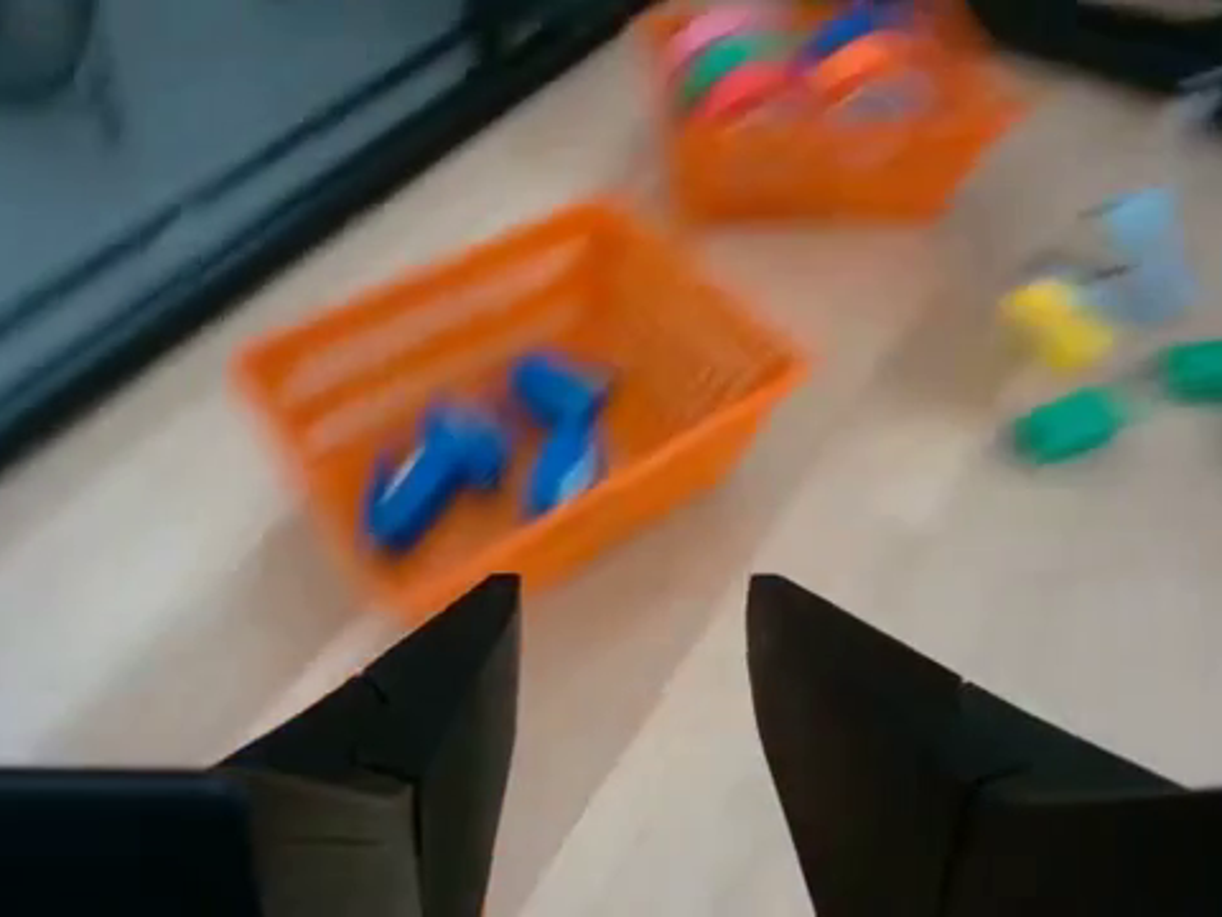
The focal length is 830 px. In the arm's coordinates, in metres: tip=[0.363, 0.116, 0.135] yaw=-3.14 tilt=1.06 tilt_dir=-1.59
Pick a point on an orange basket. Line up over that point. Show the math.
Orange basket: at (584, 289)
Spot straight below the gripper: (578, 891)
Offset right in the picture ≈ 0.004 m
Offset up in the picture ≈ 0.209 m
Picture right, in the arm's axes = (cos(yaw), sin(yaw)) = (cos(-3.14), sin(-3.14)) = (-1.000, -0.002)
Picture up, in the arm's axes = (-sin(yaw), cos(yaw)) = (0.002, -1.000)
Move = offset right × picture right + offset up × picture up = 0.004 × (-1.000, -0.002) + 0.209 × (0.002, -1.000) = (-0.004, -0.209) m
New position = tip + move = (0.363, 0.116) + (-0.004, -0.209) = (0.359, -0.093) m
Length of the move = √((-0.004)² + (-0.209)²) = 0.209 m
Lined up already (within 0.02 m)? 0.209 ≥ 0.02, so no
